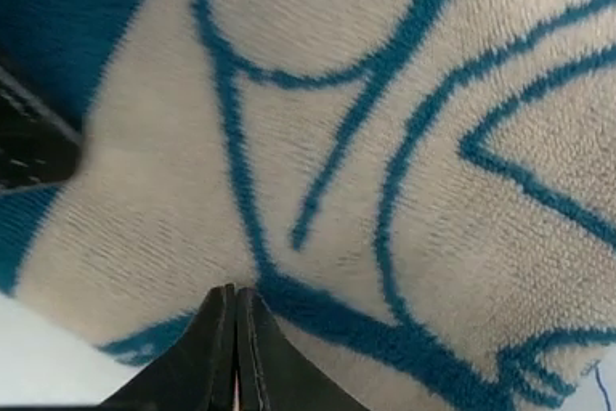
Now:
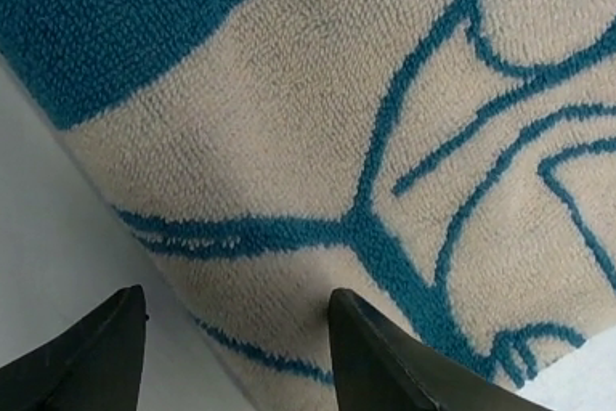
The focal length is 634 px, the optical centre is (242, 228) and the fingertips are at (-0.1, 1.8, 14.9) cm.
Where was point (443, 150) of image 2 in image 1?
[316, 190]
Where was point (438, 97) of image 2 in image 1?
[282, 144]
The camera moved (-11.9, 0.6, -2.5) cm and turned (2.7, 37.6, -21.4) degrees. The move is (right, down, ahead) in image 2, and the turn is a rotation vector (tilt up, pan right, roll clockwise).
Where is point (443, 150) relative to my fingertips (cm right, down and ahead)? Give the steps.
Match in image 1: (316, 190)
Lens distortion: small
Corrected for the turn = (316, 190) rotated by (-2.7, -37.6, 21.4) degrees = (-121, 164)
Shift in x = -121 - 443 = -564 px
Pixels from centre = -121 - 242 = -363 px
Depth = (focal length · move right - pixels from centre · move ahead) / shift = (634 · (-11.9) - (-363) · (-2.5)) / (-564) = (-7544.6 - 907.5) / (-564) = -8452.1 / (-564) = 15.0 cm
Right of the camera = (x - centre x) · depth / focal length = (443 - 242) · 15.0 / 634 = 4.8 cm
Down from the camera = (y - centre y) · depth / focal length = (150 - 228) · 15.0 / 634 = -1.8 cm
From the fingertips = (right, down, depth) - fingertips = (4.8, -1.8, 15.0) - (-0.1, 1.8, 14.9) = (4.9, -3.6, 0.1) cm
Between the fingers? no
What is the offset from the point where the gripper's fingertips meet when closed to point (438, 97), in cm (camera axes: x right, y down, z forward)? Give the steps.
Match in image 1: (282, 144)
Lens distortion: small
Corrected for the turn = (282, 144) rotated by (-2.7, -37.6, 21.4) degrees = (-141, 98)
Shift in x = -141 - 438 = -579 px
Pixels from centre = -141 - 242 = -383 px
Depth = (focal length · move right - pixels from centre · move ahead) / shift = (634 · (-11.9) - (-383) · (-2.5)) / (-579) = (-7544.6 - 957.5) / (-579) = -8502.1 / (-579) = 14.7 cm
Right of the camera = (x - centre x) · depth / focal length = (438 - 242) · 14.7 / 634 = 4.5 cm
Down from the camera = (y - centre y) · depth / focal length = (97 - 228) · 14.7 / 634 = -3.0 cm
From the fingertips = (right, down, depth) - fingertips = (4.5, -3.0, 14.7) - (-0.1, 1.8, 14.9) = (4.6, -4.8, -0.2) cm
Between the fingers? no
